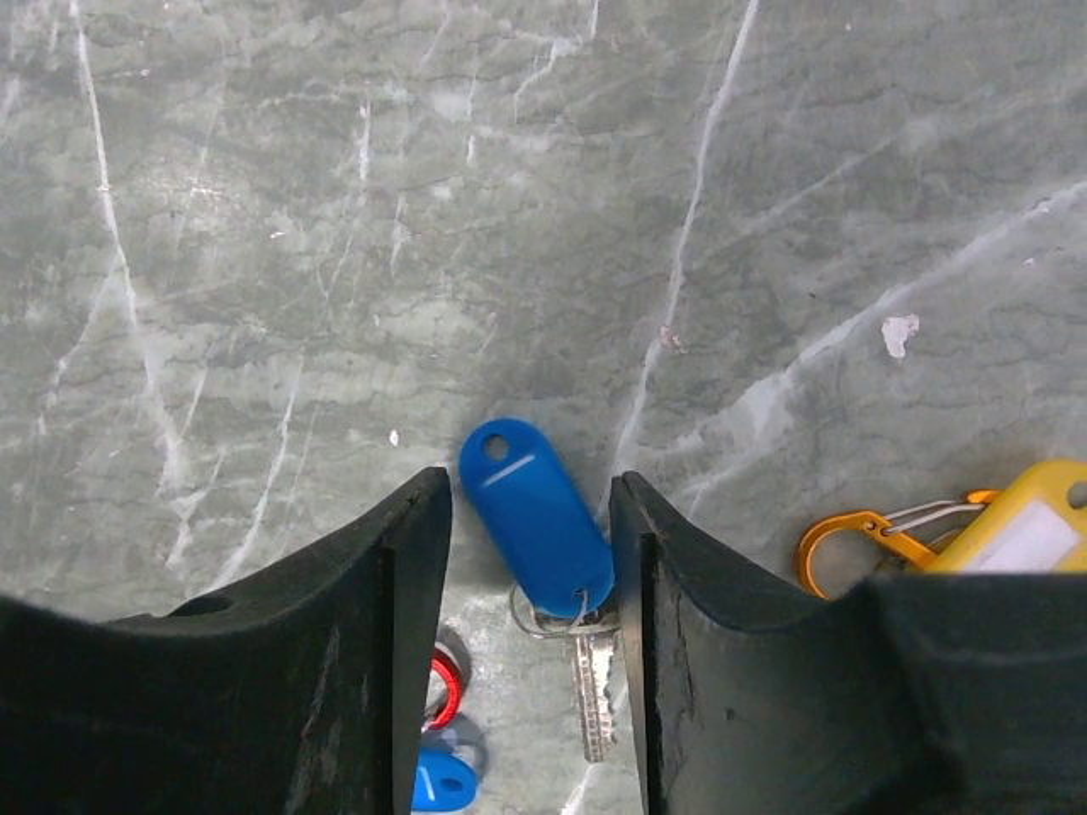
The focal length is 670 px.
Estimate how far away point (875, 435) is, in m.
0.147
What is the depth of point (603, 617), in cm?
15.6
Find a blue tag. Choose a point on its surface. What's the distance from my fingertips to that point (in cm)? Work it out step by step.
Where the fingertips would meet: pixel (542, 478), depth ≈ 14.9 cm
Blue tag: pixel (522, 493), depth ≈ 14.3 cm
Forward = object depth − fingertip depth = 14.3 − 14.9 = -0.6 cm
Right of the fingertips ≈ -0.4 cm
Down from the fingertips ≈ 0.2 cm
Total distance = √(forward² + right² + down²) = √((-0.6)² + (-0.4)² + 0.2²) = 0.7 cm
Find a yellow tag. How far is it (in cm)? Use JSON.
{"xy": [1031, 530], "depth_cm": 13.4}
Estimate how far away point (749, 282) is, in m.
0.146
